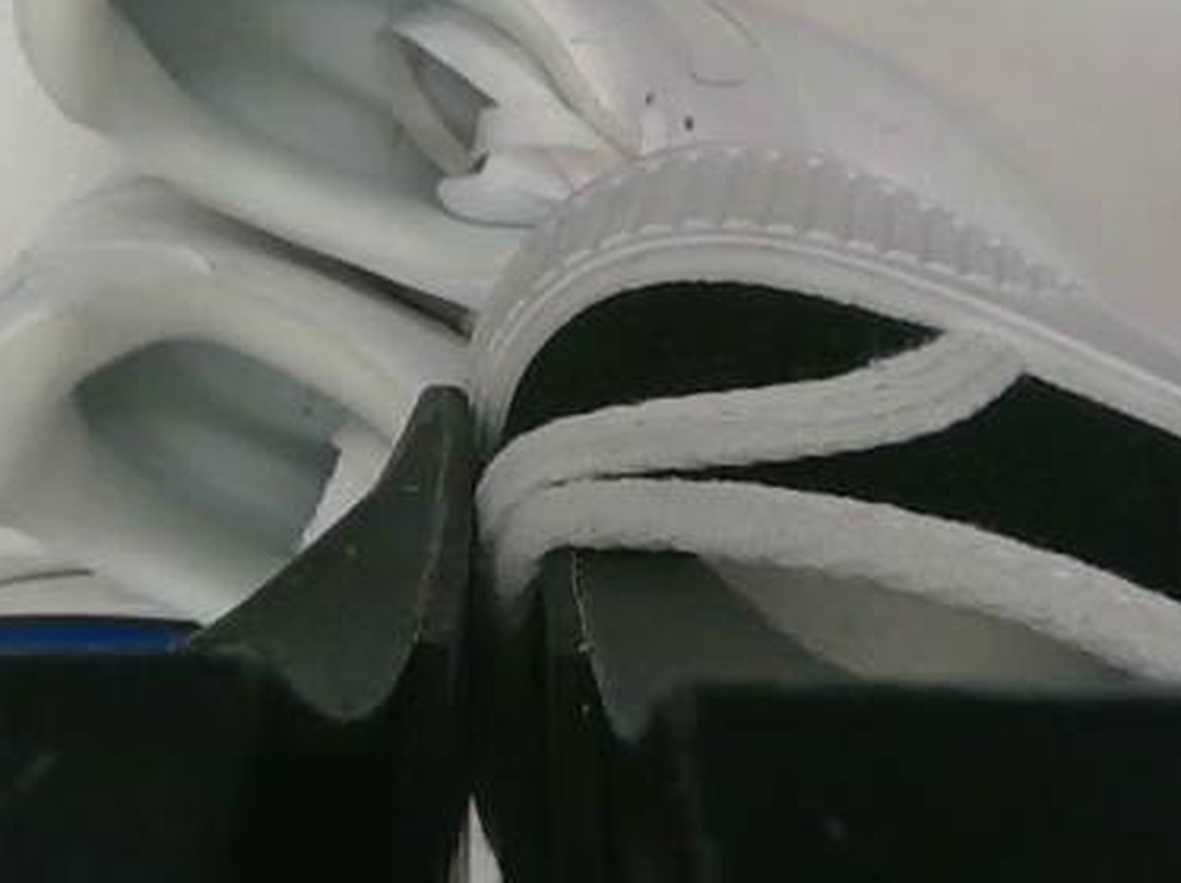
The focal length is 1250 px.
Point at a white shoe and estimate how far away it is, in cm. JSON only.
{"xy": [182, 394], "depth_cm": 29.1}
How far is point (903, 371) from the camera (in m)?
0.116
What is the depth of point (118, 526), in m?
0.240
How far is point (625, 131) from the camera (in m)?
0.224
